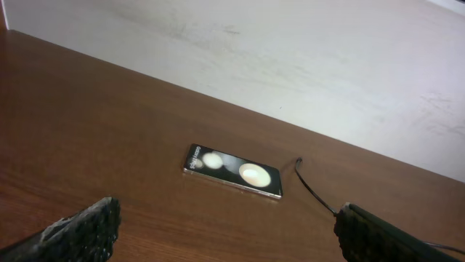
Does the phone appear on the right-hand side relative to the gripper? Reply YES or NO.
YES.
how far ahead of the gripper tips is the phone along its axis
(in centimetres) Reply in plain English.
In the pointing direction, the distance still to close between the jaws and the phone is 25.1 cm.
